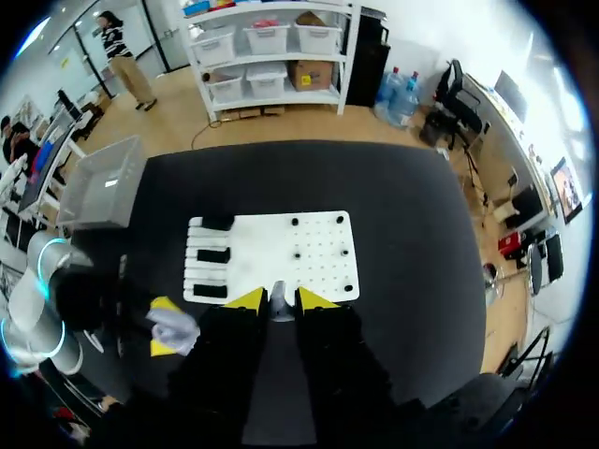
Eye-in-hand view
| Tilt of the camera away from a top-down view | 21° |
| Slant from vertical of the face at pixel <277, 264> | 89° |
